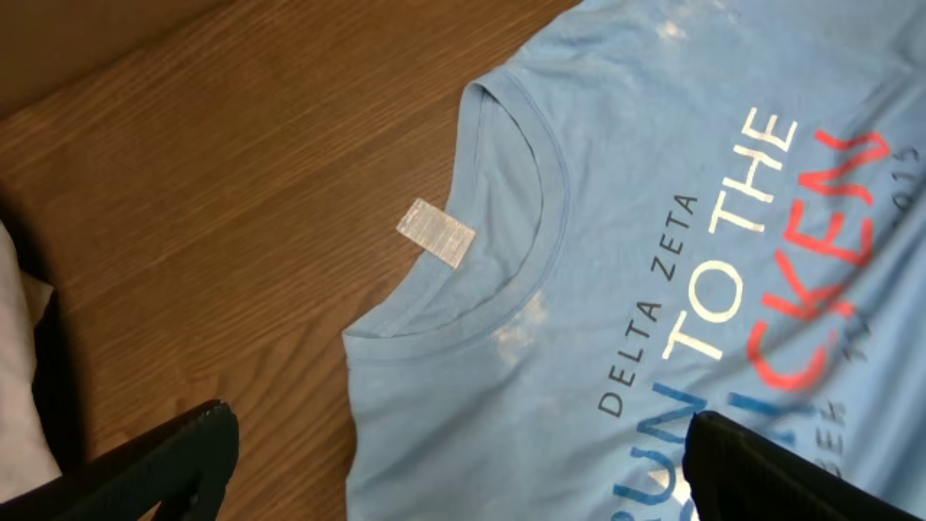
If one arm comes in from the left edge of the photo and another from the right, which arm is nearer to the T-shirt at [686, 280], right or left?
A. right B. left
A. right

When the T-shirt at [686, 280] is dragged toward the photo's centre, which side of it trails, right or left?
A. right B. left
A. right

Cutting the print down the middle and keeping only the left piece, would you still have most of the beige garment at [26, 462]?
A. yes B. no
A. yes

